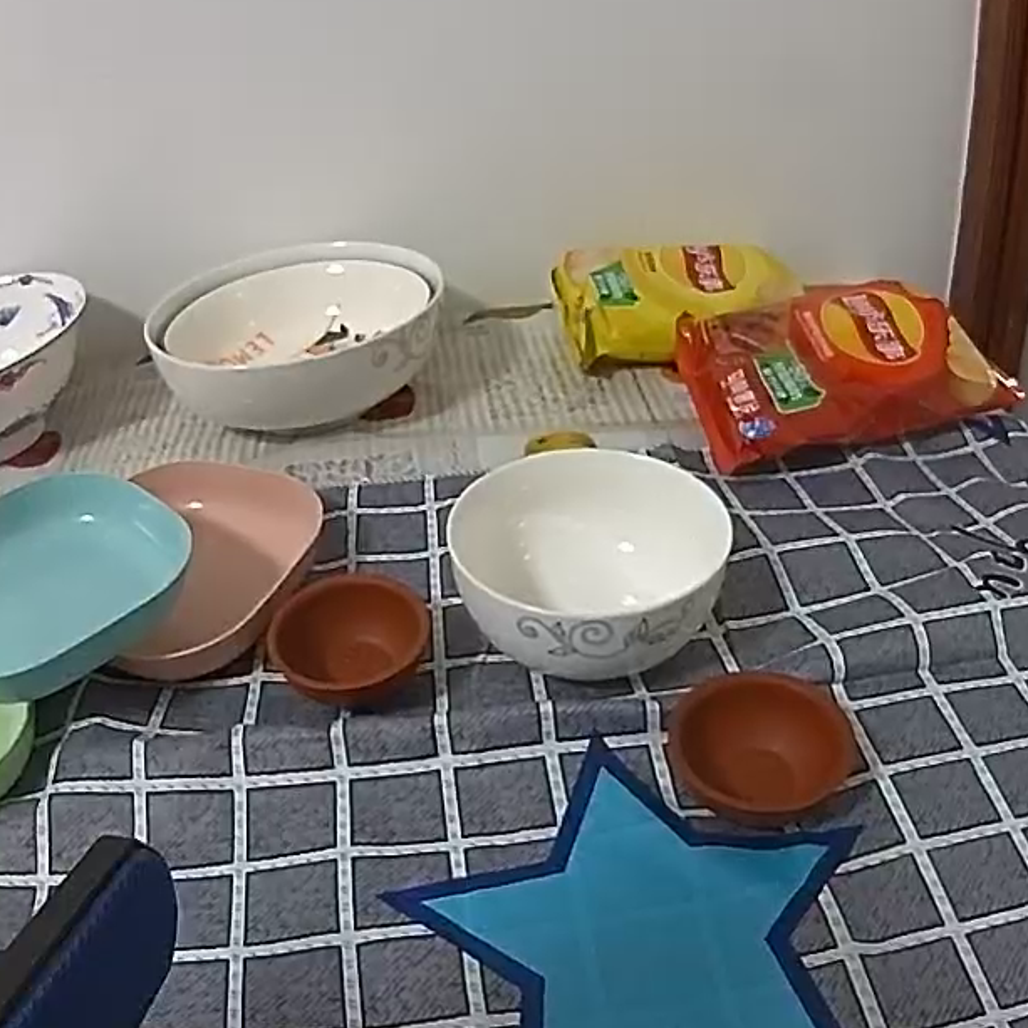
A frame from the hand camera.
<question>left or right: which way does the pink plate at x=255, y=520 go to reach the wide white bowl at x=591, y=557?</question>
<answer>right</answer>
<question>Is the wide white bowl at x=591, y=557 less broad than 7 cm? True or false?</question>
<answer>false</answer>
